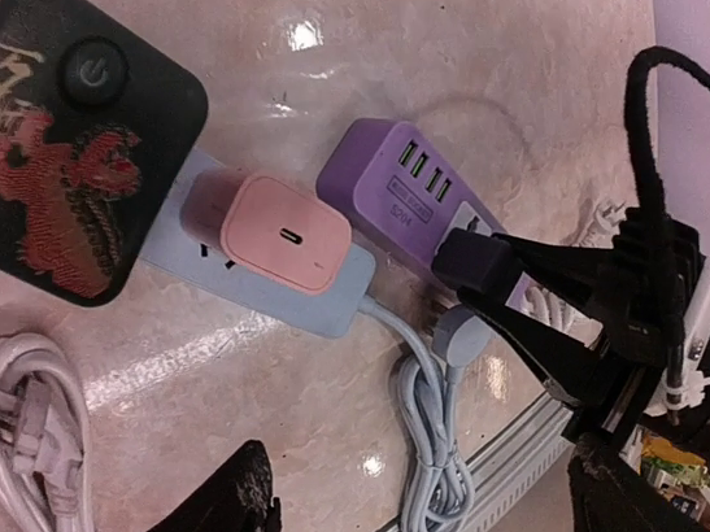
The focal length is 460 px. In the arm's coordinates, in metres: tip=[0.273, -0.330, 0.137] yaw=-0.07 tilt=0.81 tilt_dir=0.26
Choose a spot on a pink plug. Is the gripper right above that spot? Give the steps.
Pink plug: at (268, 232)
Spot straight below the gripper: (209, 311)
Error right in the image ≈ -0.001 m
Error up in the image ≈ 0.044 m
Image right, in the arm's axes = (cos(yaw), sin(yaw)) = (cos(-0.07), sin(-0.07)) = (0.998, -0.070)
Image up, in the arm's axes = (-sin(yaw), cos(yaw)) = (0.070, 0.998)
Move = error right × image right + error up × image up = -0.001 × (0.998, -0.070) + 0.044 × (0.070, 0.998) = (0.002, 0.044) m
Target = tip + move = (0.273, -0.330) + (0.002, 0.044) = (0.275, -0.286) m
Length of the move = √(0.002² + 0.044²) = 0.044 m
Lined up (within 0.02 m)? 0.044 ≥ 0.02, so no
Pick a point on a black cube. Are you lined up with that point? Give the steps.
Black cube: at (82, 138)
Spot straight below the gripper: (209, 311)
Error right in the image ≈ -0.050 m
Error up in the image ≈ 0.075 m
Image right, in the arm's axes = (cos(yaw), sin(yaw)) = (cos(-0.07), sin(-0.07)) = (0.998, -0.070)
Image up, in the arm's axes = (-sin(yaw), cos(yaw)) = (0.070, 0.998)
Move = error right × image right + error up × image up = -0.050 × (0.998, -0.070) + 0.075 × (0.070, 0.998) = (-0.045, 0.078) m
Target = tip + move = (0.273, -0.330) + (-0.045, 0.078) = (0.228, -0.252) m
Length of the move = √((-0.045)² + 0.078²) = 0.090 m
Lined up (within 0.02 m)? 0.090 ≥ 0.02, so no
